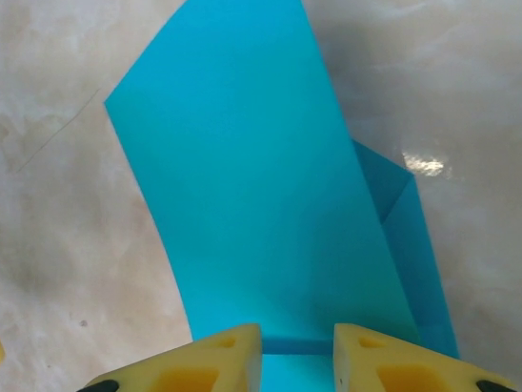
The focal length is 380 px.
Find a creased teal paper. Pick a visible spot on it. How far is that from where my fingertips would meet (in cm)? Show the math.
Where the fingertips would meet: pixel (299, 341), depth: about 9.3 cm
Creased teal paper: pixel (225, 113), depth: about 11.1 cm
Ahead = object depth - fingertip depth = 11.1 - 9.3 = 1.8 cm
Right of the fingertips: about -2.2 cm
Down from the fingertips: about -6.1 cm
Total distance = sqrt(ahead^2 + right^2 + down^2) = sqrt(1.8^2 + (-2.2)^2 + (-6.1)^2) = 6.7 cm
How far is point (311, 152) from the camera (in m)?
0.100
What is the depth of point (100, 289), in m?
0.167
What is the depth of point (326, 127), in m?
0.096
